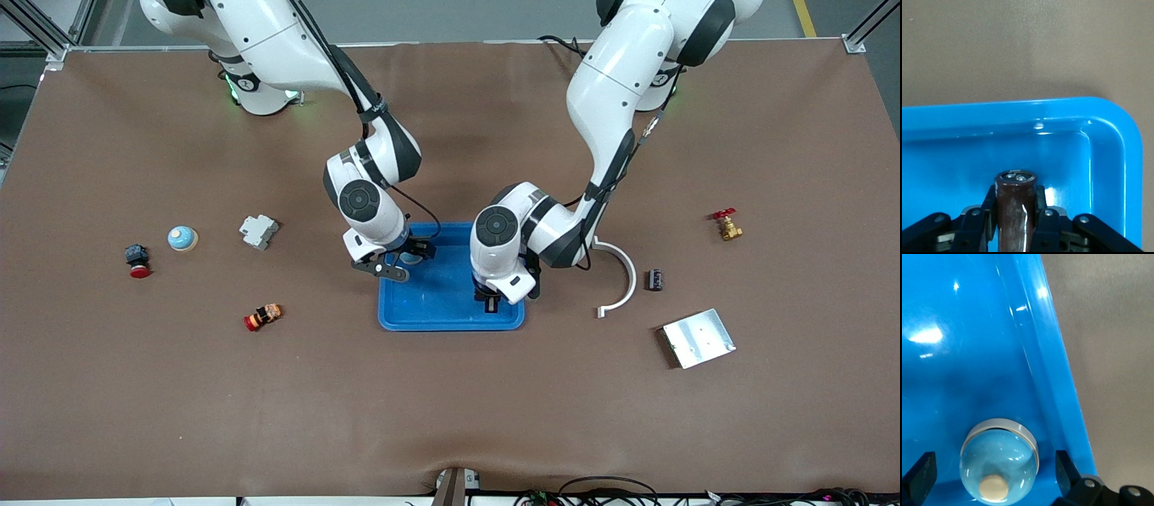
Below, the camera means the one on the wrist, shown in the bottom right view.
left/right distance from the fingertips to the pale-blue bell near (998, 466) Approximately 0.004 metres right.
